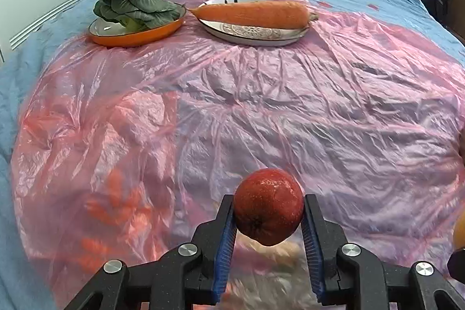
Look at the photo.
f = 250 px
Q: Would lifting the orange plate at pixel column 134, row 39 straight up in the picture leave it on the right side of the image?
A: no
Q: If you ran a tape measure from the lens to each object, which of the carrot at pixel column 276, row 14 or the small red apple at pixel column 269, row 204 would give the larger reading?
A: the carrot
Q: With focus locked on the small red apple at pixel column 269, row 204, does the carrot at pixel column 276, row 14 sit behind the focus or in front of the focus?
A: behind the focus
